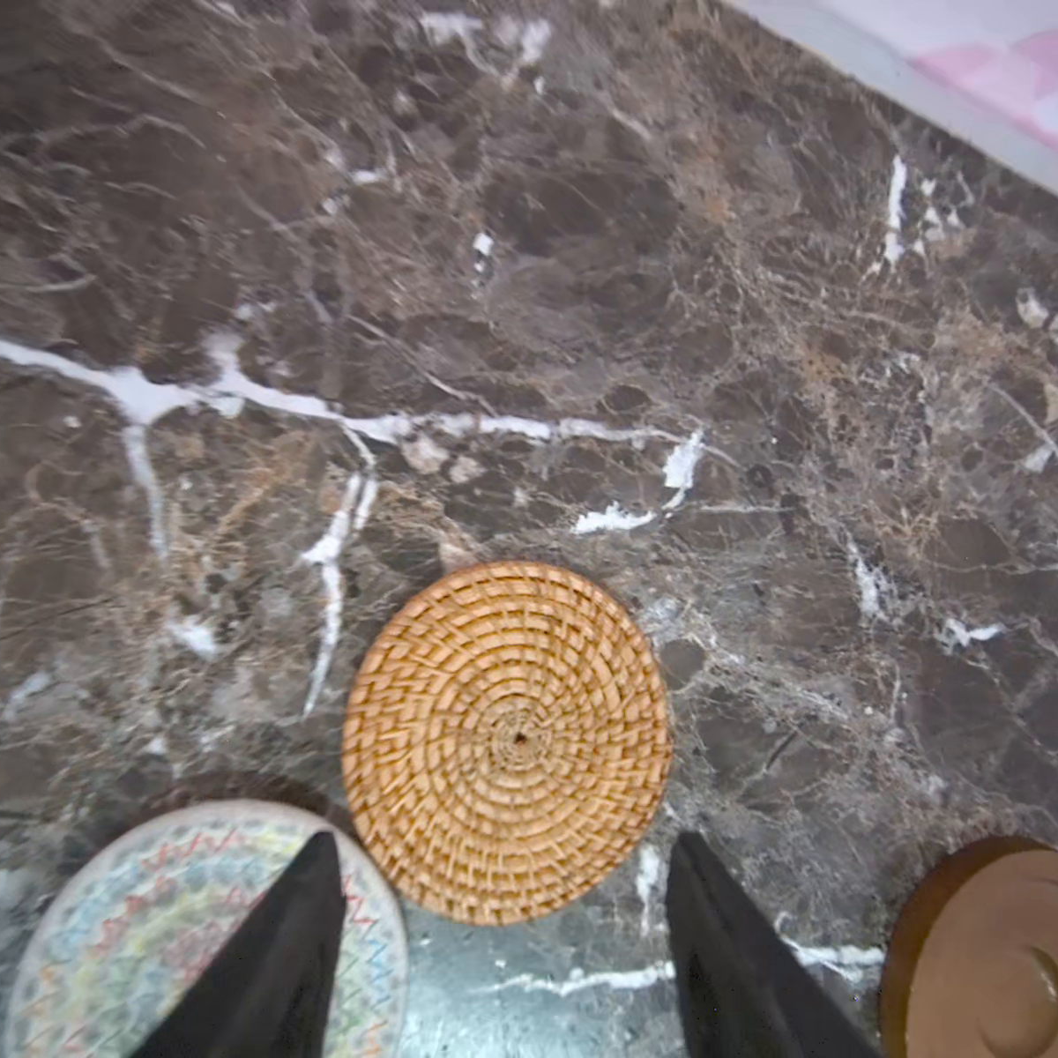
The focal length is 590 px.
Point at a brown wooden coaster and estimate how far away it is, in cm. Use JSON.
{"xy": [1013, 975], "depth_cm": 21.9}
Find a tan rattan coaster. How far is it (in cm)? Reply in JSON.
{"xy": [508, 711], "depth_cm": 18.9}
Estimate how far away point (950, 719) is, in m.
0.225
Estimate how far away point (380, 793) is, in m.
0.180
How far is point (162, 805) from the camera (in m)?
0.173
